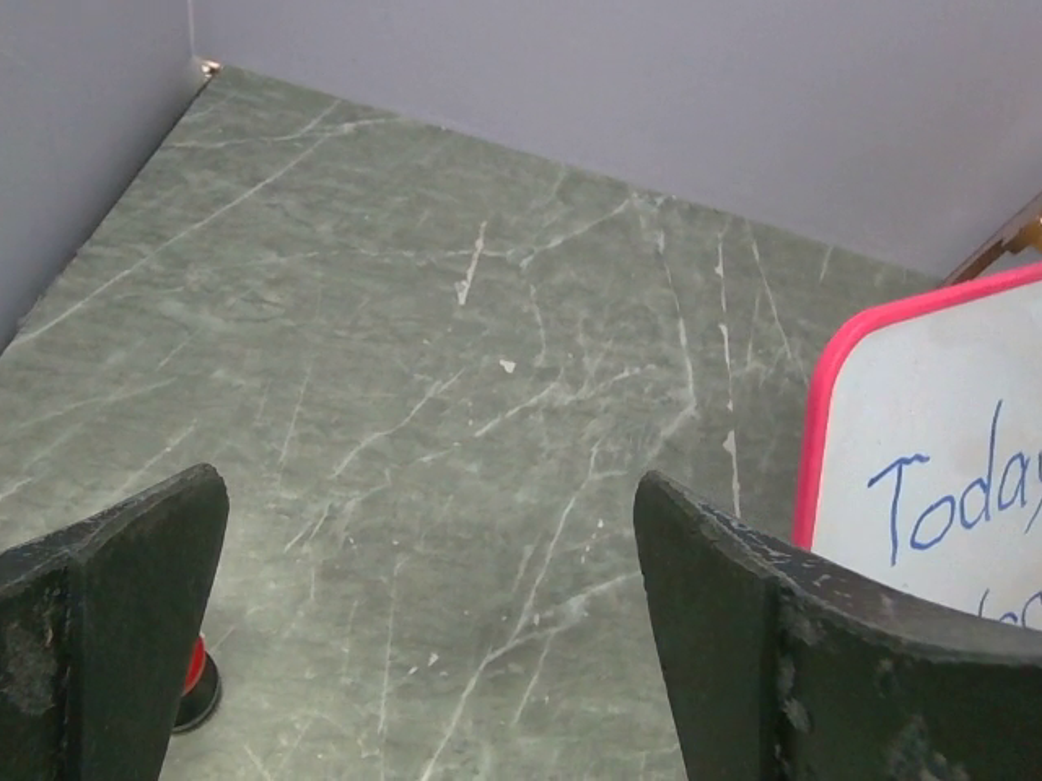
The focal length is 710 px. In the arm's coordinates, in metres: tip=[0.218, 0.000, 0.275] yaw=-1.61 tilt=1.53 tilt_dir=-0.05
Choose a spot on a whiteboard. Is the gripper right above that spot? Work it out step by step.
Whiteboard: at (974, 464)
Spot straight below the gripper: (325, 731)
Gap right in the image ≈ 0.236 m
Gap up in the image ≈ 0.073 m
Image right, in the arm's axes = (cos(yaw), sin(yaw)) = (cos(-1.61), sin(-1.61)) = (-0.039, -0.999)
Image up, in the arm's axes = (-sin(yaw), cos(yaw)) = (0.999, -0.039)
Move = gap right × image right + gap up × image up = 0.236 × (-0.039, -0.999) + 0.073 × (0.999, -0.039) = (0.064, -0.239) m
Target = tip + move = (0.218, 0.000) + (0.064, -0.239) = (0.282, -0.239) m
Length of the move = √(0.064² + (-0.239)²) = 0.247 m
Lined up (within 0.02 m)? 0.247 ≥ 0.02, so no
